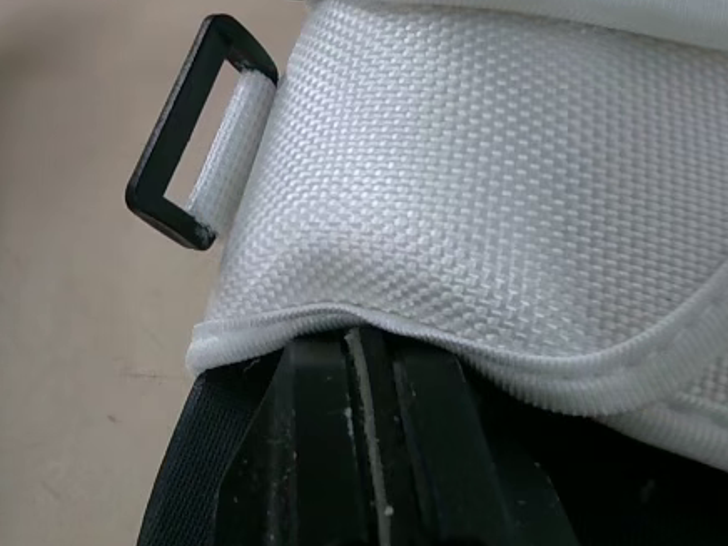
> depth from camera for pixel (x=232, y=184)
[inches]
4 inches, roughly.
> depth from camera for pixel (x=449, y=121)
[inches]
3 inches, roughly.
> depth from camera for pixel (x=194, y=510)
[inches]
3 inches, roughly.
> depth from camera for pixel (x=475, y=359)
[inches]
3 inches, roughly.
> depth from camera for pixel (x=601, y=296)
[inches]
3 inches, roughly.
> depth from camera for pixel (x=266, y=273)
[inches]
3 inches, roughly.
